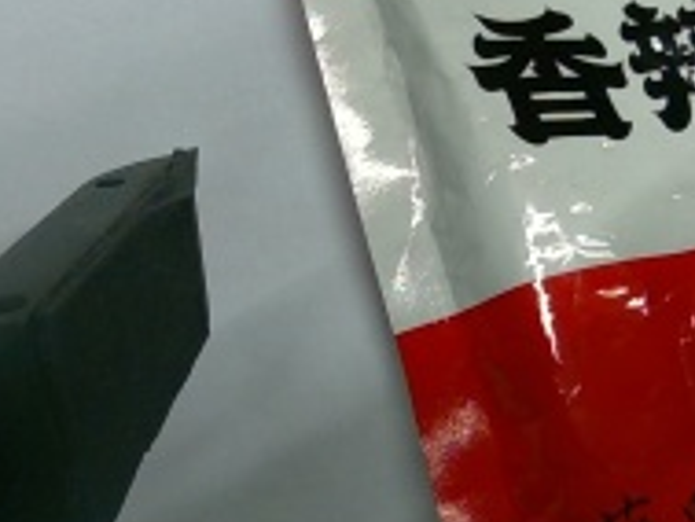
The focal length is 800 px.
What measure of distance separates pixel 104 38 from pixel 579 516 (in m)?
0.099

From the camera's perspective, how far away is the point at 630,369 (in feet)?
0.331

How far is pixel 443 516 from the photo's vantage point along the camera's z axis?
108 mm

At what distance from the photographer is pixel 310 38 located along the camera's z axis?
0.129 meters

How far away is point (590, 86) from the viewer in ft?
0.393

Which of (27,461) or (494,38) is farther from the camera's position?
(494,38)

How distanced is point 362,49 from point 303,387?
53 mm

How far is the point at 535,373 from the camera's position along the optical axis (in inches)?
4.09

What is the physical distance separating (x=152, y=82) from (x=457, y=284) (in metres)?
0.057

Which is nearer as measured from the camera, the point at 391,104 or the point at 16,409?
the point at 16,409

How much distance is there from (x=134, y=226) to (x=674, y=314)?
0.070 meters

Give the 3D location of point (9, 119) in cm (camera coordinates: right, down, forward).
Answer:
(-5.0, -2.1, 12.4)

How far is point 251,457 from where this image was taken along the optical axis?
0.369ft

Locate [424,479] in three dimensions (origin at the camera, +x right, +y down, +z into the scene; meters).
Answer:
(0.011, 0.031, 0.113)

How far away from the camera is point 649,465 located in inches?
3.80

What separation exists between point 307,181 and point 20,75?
0.046 m

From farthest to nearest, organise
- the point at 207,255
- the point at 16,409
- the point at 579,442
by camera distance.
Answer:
the point at 207,255 > the point at 579,442 > the point at 16,409

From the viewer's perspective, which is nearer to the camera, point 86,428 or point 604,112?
point 86,428

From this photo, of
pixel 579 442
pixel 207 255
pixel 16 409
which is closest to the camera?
pixel 16 409

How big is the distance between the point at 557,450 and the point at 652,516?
14mm

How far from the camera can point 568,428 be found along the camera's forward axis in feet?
0.330

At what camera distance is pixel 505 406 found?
0.350 ft

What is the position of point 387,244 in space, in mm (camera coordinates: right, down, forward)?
(6, -2, 118)
